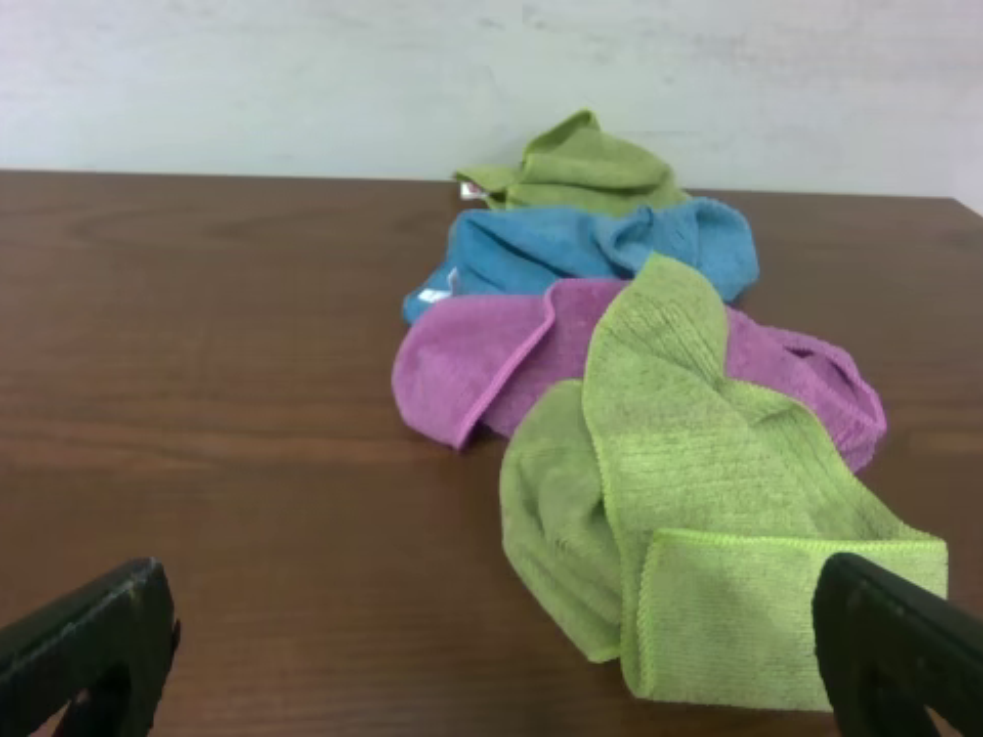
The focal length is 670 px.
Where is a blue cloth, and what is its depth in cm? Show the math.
Location: (519, 248)
Opposite edges: (439, 266), (752, 244)
Span in pixels = √((752 - 439)² + (266 - 244)²) = 314 px
Physical span ≈ 21.0 cm
Distance = focal length · physical span / span in pixels = 670 · 21.0 / 314 = 44.8 cm
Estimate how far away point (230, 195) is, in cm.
54.6
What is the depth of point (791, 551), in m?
0.25
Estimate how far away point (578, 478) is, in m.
0.27
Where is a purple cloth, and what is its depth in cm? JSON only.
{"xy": [492, 347], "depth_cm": 32.1}
